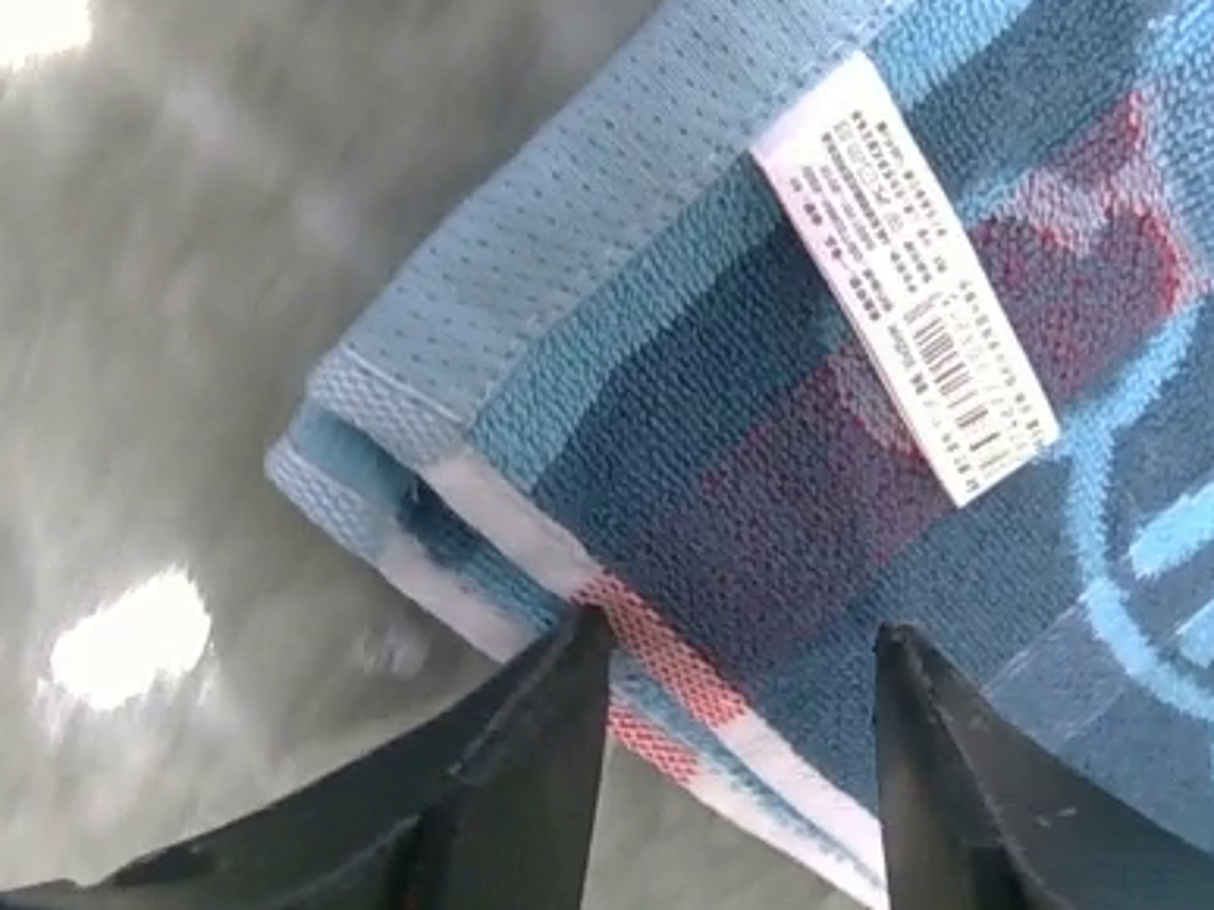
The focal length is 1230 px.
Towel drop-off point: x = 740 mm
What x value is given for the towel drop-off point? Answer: 740 mm
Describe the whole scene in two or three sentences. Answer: A folded, mostly blue towel with dark blue, reddish and light blue patterns lies on a shiny grey surface. A white tag with small print and a barcode is attached near its hem. Two dark gripper fingers reach in from the bottom, and bright reflections show on the surface at the left.
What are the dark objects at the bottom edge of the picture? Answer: The gripper's two fingers
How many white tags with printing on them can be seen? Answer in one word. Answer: One
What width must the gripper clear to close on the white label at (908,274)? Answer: 0.7 in
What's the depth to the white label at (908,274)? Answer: 5.1 in
